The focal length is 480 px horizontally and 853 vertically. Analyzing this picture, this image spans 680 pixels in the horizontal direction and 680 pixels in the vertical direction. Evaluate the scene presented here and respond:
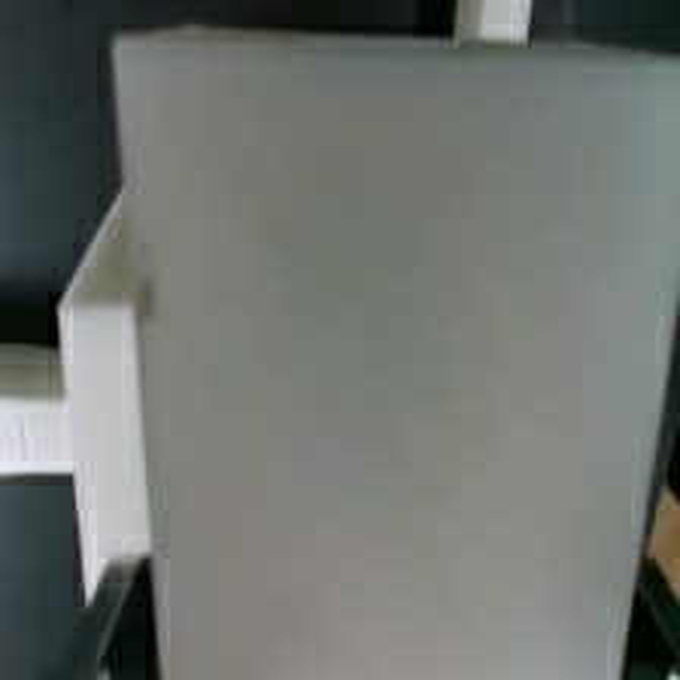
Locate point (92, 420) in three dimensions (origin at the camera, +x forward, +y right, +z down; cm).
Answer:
(10.7, -5.6, 1.1)

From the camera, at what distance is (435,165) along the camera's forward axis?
61 millimetres

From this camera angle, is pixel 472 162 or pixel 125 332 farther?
pixel 125 332

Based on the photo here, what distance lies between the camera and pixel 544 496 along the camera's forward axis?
7.2cm

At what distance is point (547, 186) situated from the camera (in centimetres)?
6.2

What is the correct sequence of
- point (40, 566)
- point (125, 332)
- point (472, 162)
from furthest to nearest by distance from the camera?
point (40, 566) > point (125, 332) > point (472, 162)

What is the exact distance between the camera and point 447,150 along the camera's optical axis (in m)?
0.061

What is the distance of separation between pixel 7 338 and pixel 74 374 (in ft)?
0.503

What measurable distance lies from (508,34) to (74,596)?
268 mm

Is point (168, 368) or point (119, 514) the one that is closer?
point (168, 368)

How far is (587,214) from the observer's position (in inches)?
2.49

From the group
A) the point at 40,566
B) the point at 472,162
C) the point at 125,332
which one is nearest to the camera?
the point at 472,162

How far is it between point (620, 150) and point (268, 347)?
48 millimetres

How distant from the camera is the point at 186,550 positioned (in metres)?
0.072

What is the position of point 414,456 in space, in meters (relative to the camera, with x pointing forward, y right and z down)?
(0.070, 0.010, 0.010)

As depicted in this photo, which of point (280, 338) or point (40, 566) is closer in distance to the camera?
point (280, 338)

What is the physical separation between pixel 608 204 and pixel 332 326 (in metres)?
0.037

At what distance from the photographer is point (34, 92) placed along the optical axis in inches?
7.98

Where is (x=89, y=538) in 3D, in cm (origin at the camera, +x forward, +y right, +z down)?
(11.5, -6.1, 2.7)

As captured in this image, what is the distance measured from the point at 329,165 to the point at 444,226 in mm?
16

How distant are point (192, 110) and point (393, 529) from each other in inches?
1.70

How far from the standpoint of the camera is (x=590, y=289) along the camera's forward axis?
66mm

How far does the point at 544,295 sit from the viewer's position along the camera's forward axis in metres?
0.065
